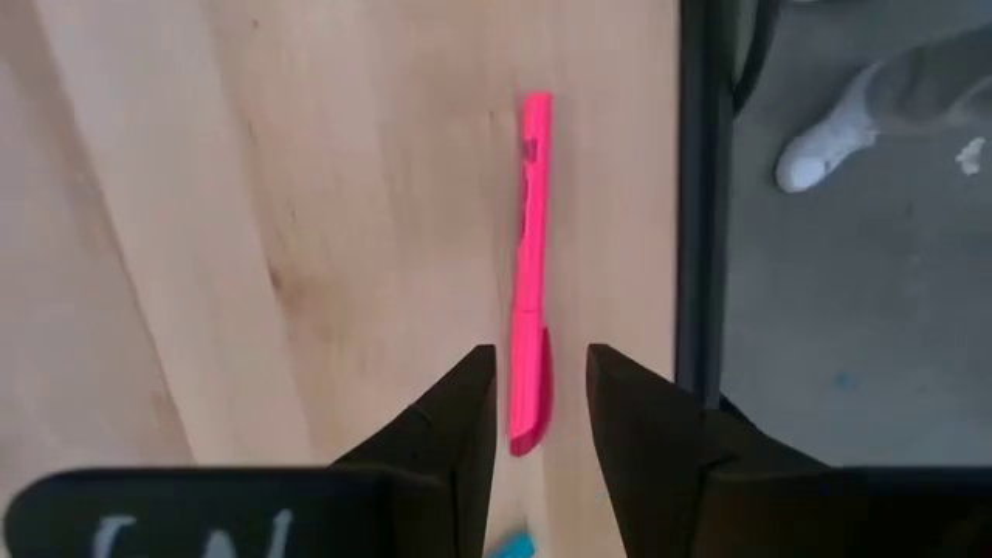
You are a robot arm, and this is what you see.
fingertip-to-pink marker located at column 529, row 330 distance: 82 mm
